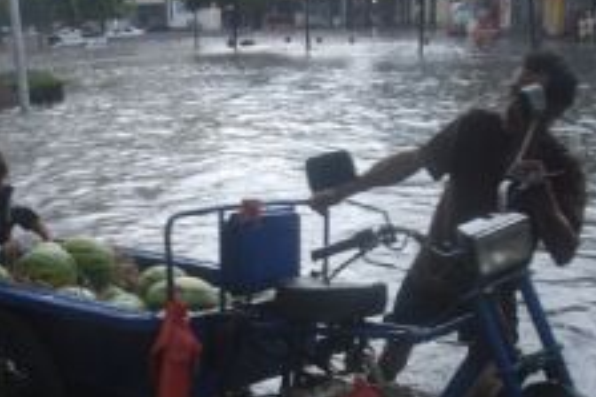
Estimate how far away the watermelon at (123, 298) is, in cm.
494.9
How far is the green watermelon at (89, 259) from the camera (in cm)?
534.0
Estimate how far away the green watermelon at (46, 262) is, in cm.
516.6
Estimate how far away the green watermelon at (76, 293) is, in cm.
502.5
